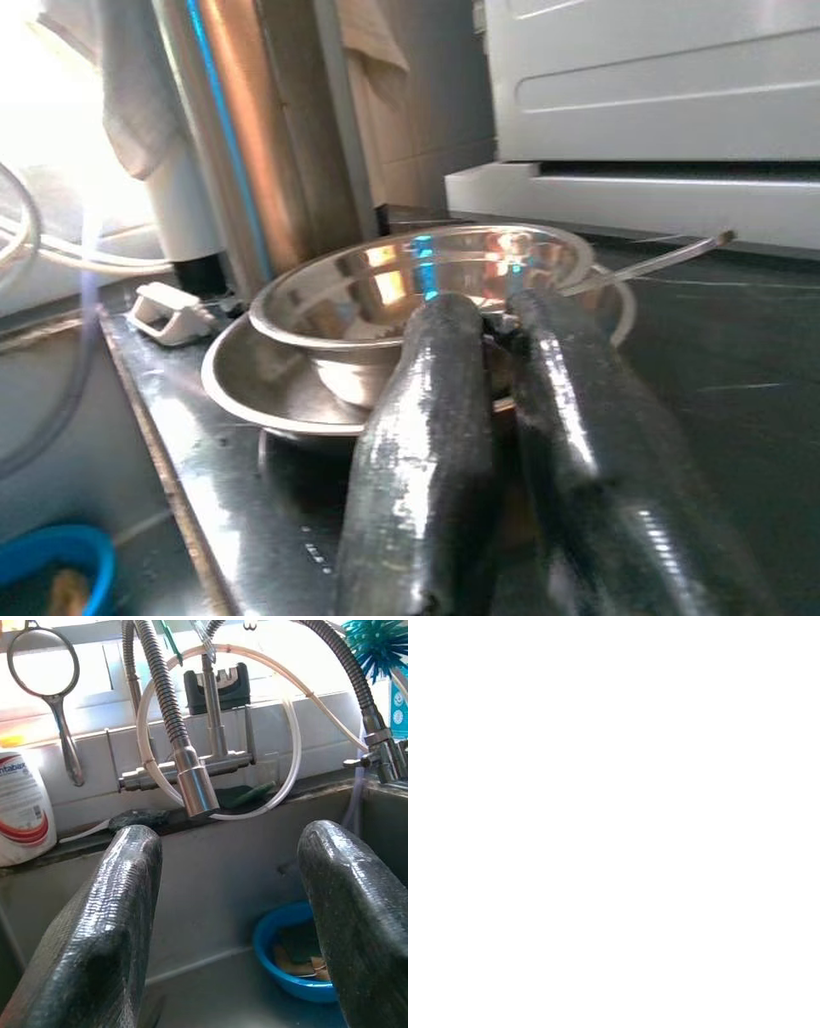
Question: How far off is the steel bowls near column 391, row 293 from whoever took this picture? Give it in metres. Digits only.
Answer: 0.257

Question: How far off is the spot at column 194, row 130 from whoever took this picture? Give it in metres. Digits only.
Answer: 0.304

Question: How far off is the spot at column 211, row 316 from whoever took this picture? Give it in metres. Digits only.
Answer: 0.348

